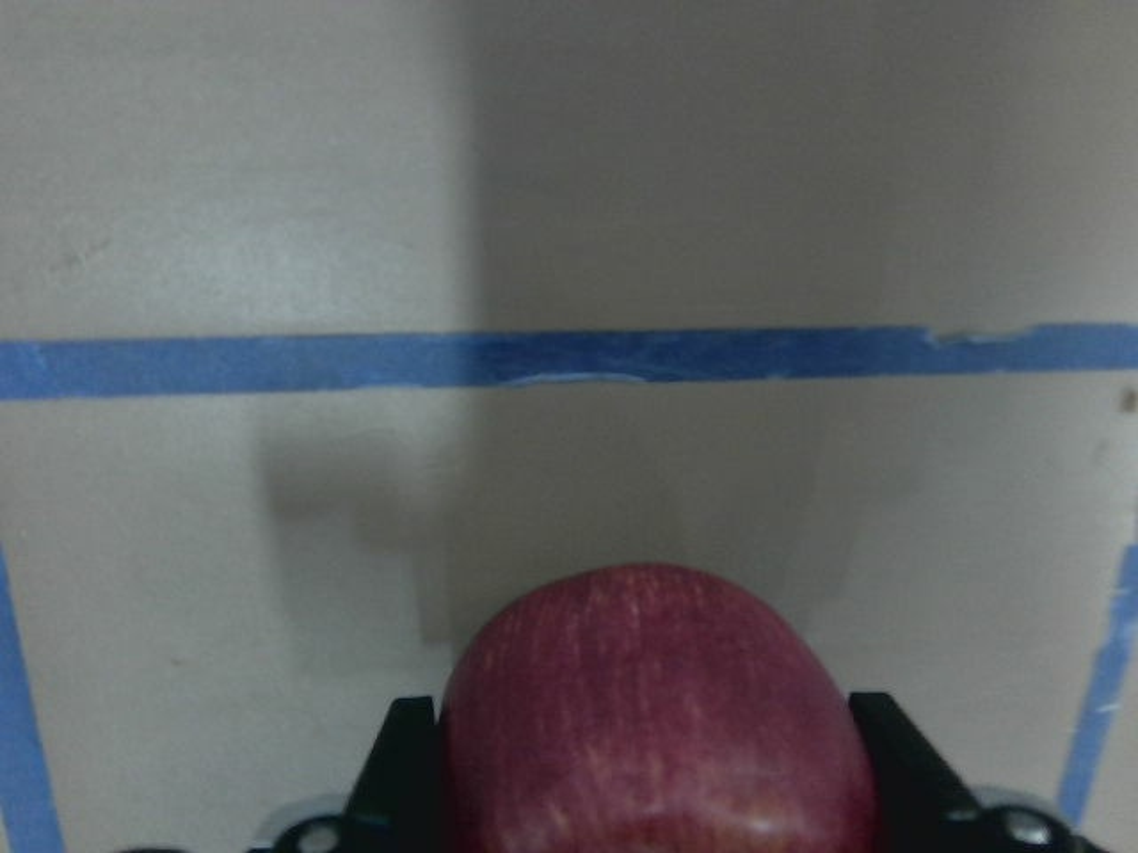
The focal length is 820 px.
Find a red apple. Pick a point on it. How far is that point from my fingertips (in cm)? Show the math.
Where the fingertips would meet: pixel (637, 725), depth ≈ 16.0 cm
Red apple: pixel (637, 709), depth ≈ 12.1 cm
Forward = object depth - fingertip depth = 12.1 - 16.0 = -3.9 cm
Right of the fingertips ≈ -0.3 cm
Down from the fingertips ≈ -1.6 cm
Total distance = sqrt(forward^2 + right^2 + down^2) = sqrt((-3.9)^2 + (-0.3)^2 + (-1.6)^2) = 4.2 cm
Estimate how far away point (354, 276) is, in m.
0.14
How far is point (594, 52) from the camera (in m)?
0.13
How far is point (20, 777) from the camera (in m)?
0.16
